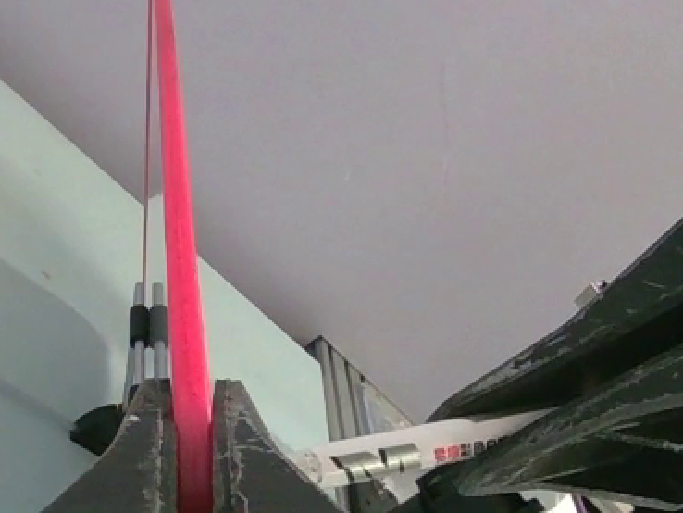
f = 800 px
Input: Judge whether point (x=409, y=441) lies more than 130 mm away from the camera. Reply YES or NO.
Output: YES
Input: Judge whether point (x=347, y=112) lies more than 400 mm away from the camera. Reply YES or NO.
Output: YES
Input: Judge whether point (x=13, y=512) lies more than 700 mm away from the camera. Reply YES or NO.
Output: NO
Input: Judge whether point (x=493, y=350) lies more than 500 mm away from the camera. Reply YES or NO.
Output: YES
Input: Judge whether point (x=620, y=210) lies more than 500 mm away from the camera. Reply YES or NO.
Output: YES
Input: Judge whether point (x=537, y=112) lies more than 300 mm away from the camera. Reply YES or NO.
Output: YES
